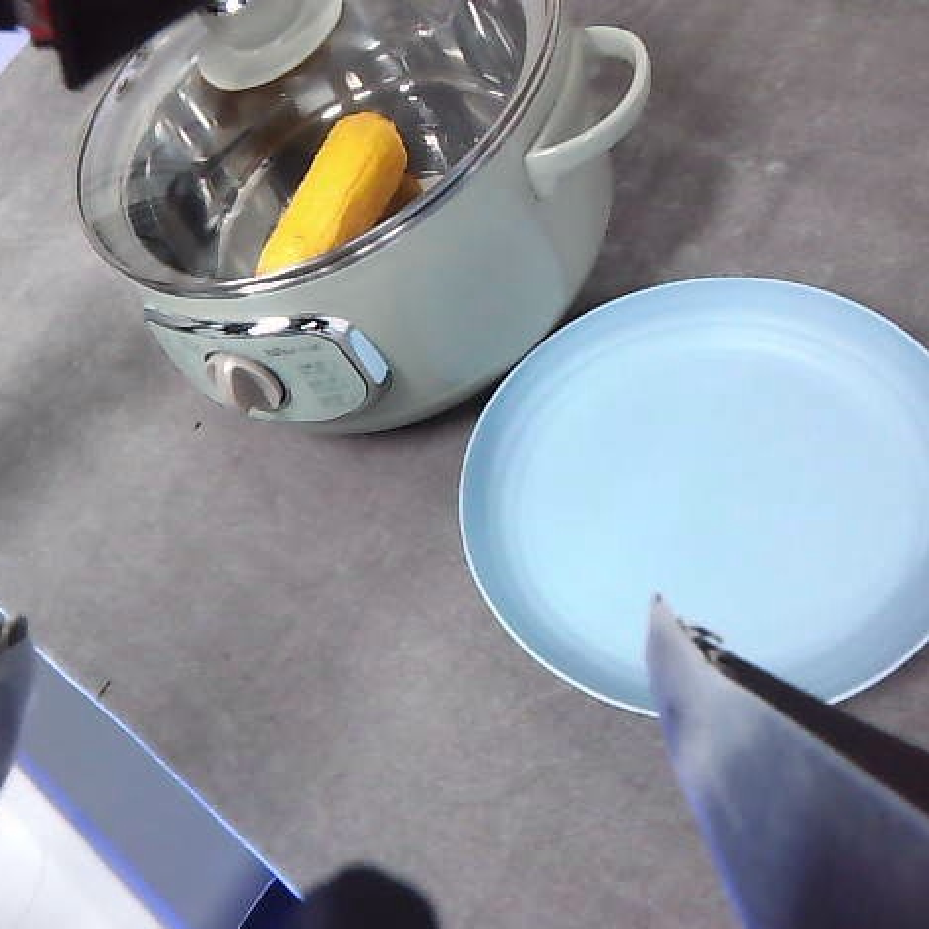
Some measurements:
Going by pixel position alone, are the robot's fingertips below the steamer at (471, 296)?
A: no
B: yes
B
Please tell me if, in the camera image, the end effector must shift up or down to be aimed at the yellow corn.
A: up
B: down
A
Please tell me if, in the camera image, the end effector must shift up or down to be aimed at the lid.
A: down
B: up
B
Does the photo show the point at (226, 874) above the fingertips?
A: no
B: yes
A
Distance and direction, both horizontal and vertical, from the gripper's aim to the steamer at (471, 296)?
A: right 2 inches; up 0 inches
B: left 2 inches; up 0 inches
A
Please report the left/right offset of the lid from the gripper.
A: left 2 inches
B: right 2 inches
B
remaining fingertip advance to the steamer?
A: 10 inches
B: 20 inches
A
